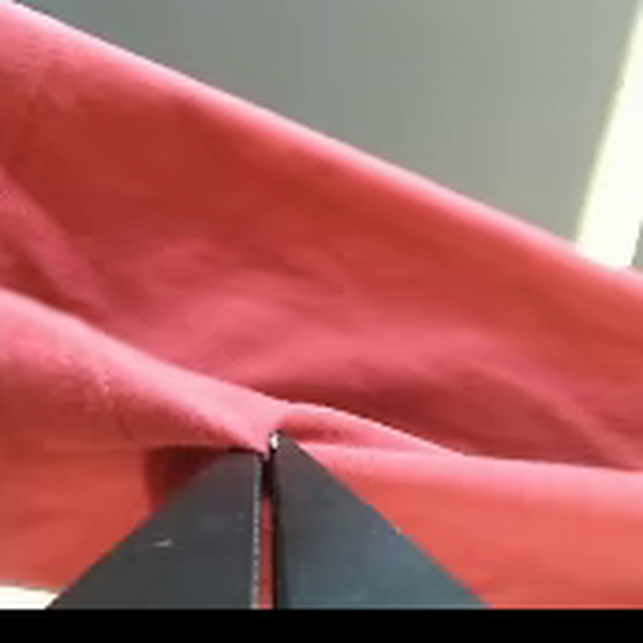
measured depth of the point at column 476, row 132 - 31.1 cm
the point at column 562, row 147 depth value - 33.0 cm
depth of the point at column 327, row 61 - 28.4 cm
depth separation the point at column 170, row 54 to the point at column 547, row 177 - 6.6 cm
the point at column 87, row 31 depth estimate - 25.1 cm
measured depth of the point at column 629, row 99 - 34.3 cm
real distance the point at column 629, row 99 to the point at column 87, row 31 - 20.3 cm
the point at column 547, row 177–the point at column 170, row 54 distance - 14.4 cm
